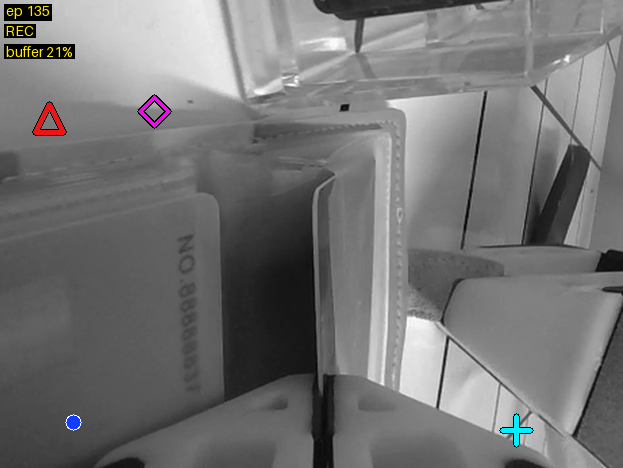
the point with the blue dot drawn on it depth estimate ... 2.5 in
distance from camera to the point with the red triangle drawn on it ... 2.7 in
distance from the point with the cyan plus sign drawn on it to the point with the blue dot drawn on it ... 13.7 in
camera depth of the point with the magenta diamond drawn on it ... 3.2 in
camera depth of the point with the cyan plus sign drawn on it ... 13.9 in
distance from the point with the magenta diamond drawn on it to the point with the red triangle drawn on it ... 0.7 in
